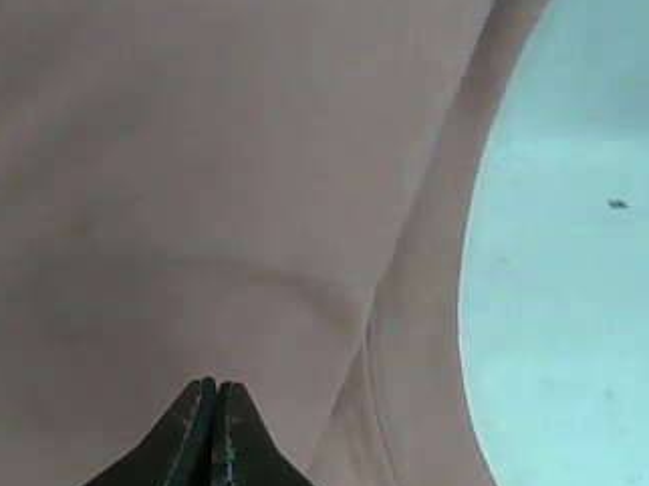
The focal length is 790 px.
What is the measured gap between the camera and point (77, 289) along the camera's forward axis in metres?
0.163

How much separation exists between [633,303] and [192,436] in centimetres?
14.2

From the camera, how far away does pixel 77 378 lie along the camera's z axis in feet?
0.551

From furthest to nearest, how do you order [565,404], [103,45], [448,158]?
[565,404] → [448,158] → [103,45]

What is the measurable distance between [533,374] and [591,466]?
3.6 cm

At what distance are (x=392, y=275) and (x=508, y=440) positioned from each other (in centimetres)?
6.4

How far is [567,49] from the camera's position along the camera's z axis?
0.623 feet

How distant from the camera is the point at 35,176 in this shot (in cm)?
15.7

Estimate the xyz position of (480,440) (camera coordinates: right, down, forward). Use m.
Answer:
(0.041, 0.052, 0.210)

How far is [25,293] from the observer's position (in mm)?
160

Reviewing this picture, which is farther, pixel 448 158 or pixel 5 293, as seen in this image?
pixel 448 158

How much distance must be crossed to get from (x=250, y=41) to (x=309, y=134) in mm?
22

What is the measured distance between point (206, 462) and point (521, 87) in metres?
0.123

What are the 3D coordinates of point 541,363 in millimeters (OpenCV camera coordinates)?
(56, 32, 209)

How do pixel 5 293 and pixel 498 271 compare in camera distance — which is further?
pixel 498 271

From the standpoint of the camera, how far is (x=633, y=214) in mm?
205

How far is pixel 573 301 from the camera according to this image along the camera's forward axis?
0.207m

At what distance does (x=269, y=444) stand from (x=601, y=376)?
5.23 inches

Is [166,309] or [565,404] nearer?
[166,309]

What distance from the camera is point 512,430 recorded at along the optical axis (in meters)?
0.212

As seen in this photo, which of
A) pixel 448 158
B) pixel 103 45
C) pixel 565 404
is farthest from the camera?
pixel 565 404

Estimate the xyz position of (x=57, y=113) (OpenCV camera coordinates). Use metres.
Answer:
(-0.054, -0.026, 0.156)

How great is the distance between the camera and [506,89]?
0.188 metres
